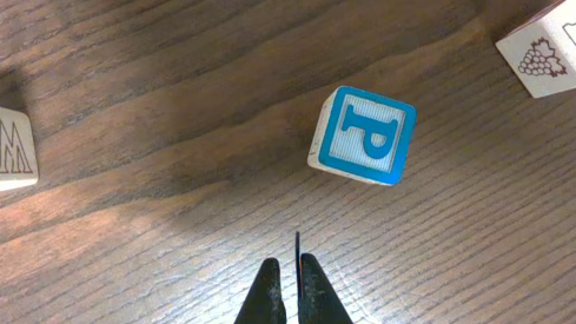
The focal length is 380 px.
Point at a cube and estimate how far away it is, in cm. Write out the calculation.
Position in the image: (368, 121)
Edges: (351, 177), (375, 94)
Span in pixels = sqrt((375 - 351)**2 + (177 - 94)**2) = 86 px
Actual span ~ 3.0 cm
Distance from the camera = focal length * actual span / span in pixels = 380 * 3.0 / 86 = 13.3 cm
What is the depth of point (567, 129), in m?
0.170
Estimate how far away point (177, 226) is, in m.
0.159
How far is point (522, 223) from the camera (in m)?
0.166
